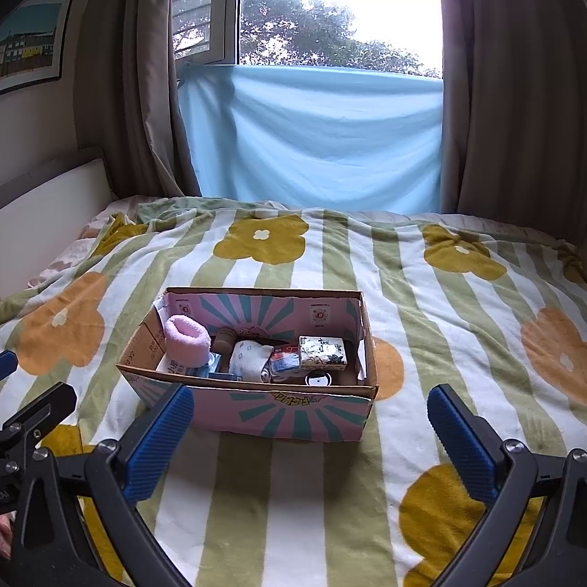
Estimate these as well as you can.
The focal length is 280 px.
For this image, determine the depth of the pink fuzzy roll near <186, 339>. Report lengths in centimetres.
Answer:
Its depth is about 34.5 centimetres.
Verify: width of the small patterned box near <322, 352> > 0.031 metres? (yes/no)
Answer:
Yes
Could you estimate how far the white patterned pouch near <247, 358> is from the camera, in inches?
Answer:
15.0 inches, roughly.
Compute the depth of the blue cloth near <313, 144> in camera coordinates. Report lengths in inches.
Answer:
Close to 38.5 inches.
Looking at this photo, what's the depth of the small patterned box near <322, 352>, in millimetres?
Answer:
370 millimetres or so.
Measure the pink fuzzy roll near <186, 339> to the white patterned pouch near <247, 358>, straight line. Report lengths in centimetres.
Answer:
The distance is about 9.0 centimetres.
